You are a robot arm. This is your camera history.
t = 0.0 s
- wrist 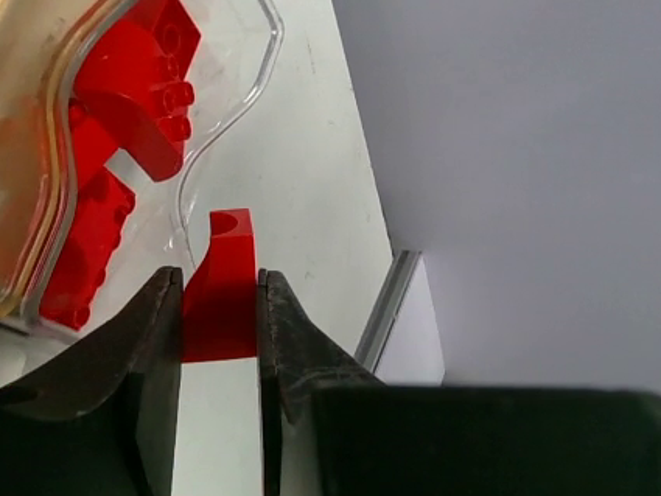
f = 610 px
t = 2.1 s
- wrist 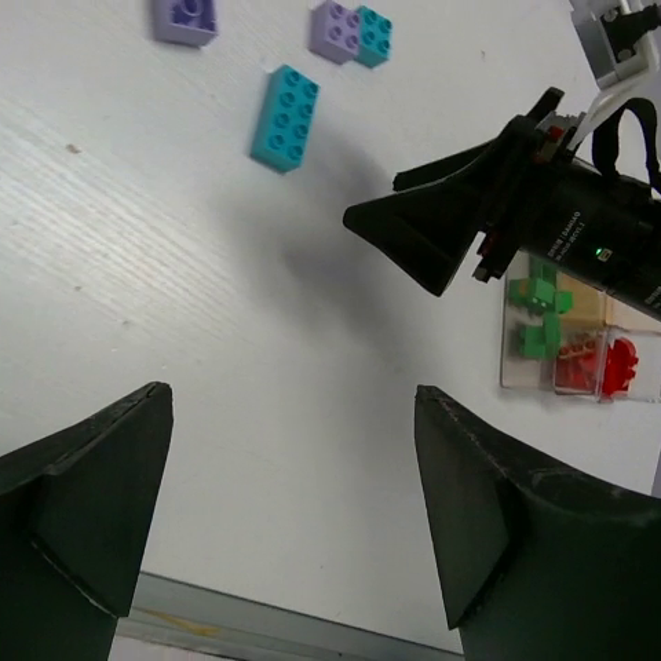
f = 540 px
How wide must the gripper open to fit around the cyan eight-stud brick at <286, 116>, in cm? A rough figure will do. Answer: 4
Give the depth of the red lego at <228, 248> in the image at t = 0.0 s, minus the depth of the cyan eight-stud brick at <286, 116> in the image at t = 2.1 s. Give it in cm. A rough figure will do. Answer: -23
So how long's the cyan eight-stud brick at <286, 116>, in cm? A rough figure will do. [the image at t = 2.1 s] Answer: 7
